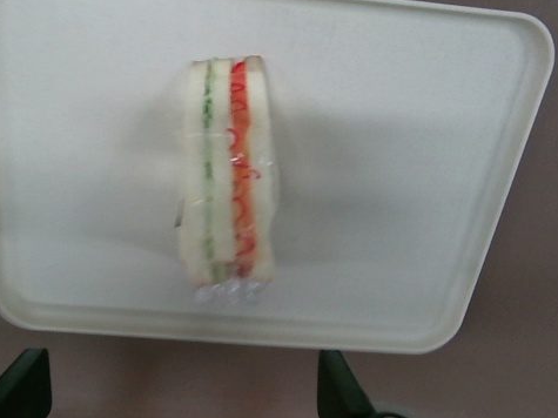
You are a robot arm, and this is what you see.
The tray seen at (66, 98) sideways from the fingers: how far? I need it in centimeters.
Roughly 9.2 cm left.
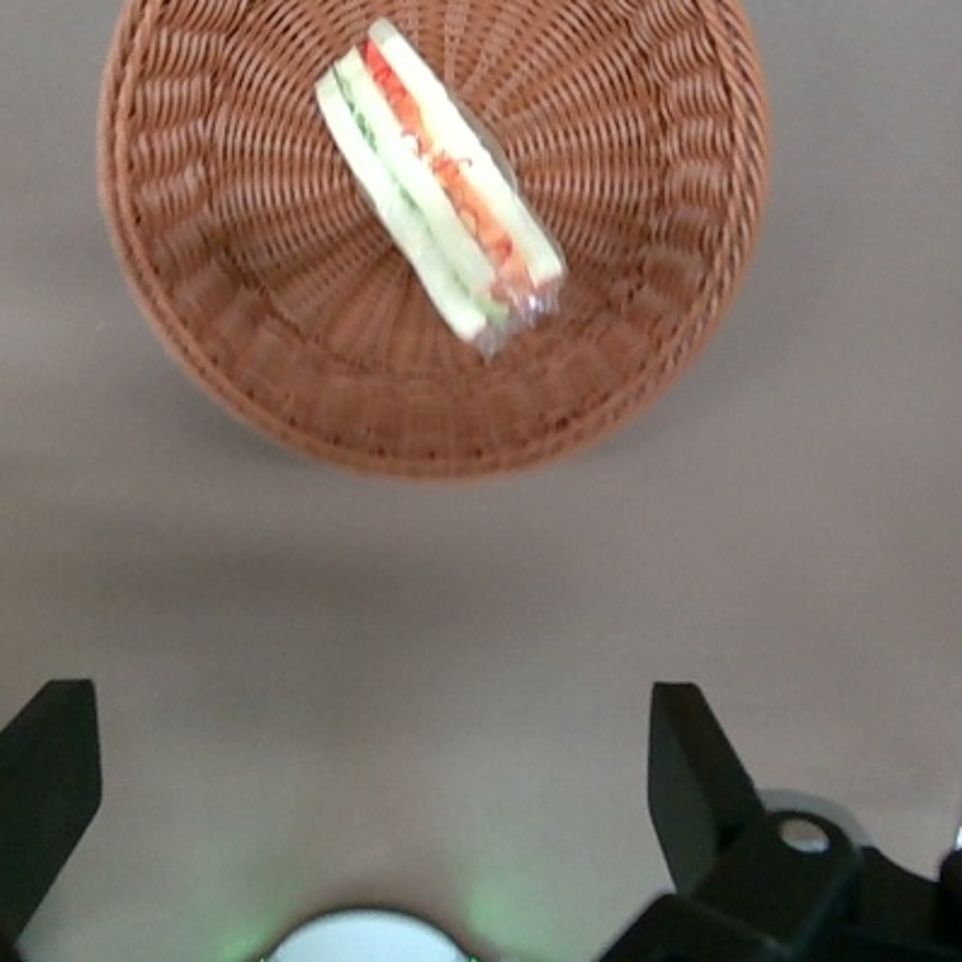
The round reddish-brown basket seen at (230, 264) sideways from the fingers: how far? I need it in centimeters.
Roughly 9.6 cm left.
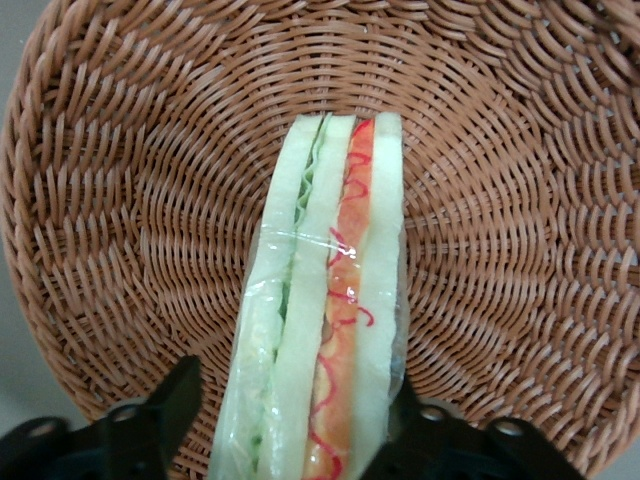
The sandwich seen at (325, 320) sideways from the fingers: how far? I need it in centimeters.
Roughly 1.3 cm right.
